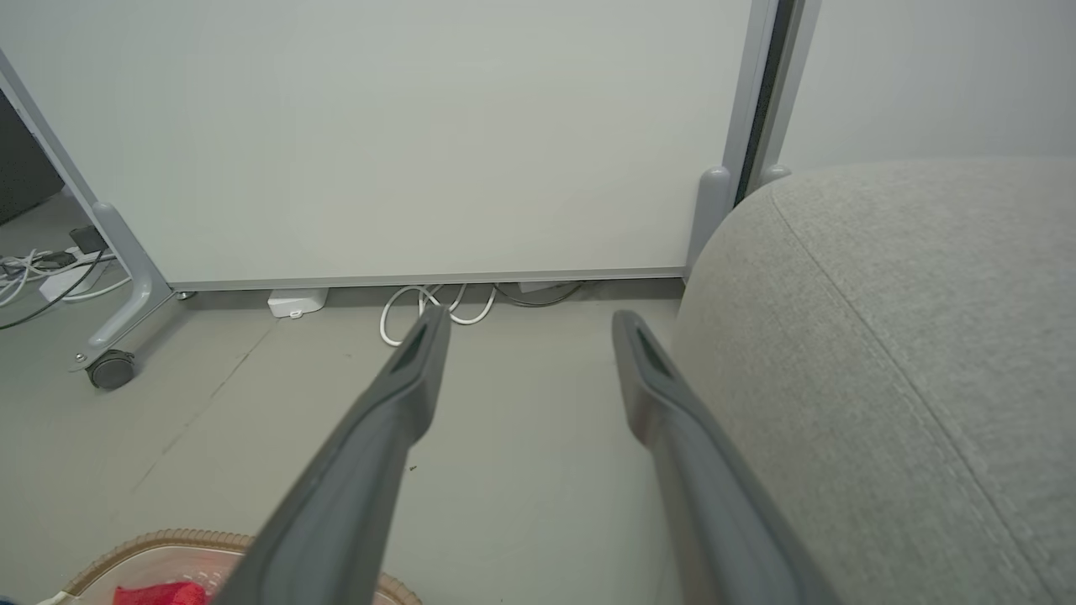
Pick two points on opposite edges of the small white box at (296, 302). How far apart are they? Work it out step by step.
Actual span ≈ 9.8 cm
Edge pixels: (268, 304), (324, 302)
Apparent span = √((324 - 268)² + (304 - 302)²) = 56 px
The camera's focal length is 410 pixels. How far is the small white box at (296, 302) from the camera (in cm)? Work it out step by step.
Depth = focal length × actual span / apparent span = 410 × 9.8 / 56 = 71.8 cm
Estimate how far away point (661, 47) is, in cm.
47.2
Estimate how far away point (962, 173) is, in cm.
24.0
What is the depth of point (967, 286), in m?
0.164
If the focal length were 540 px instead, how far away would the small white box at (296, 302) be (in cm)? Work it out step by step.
Depth = focal length × actual span / apparent span = 540 × 9.8 / 56 = 94.5 cm
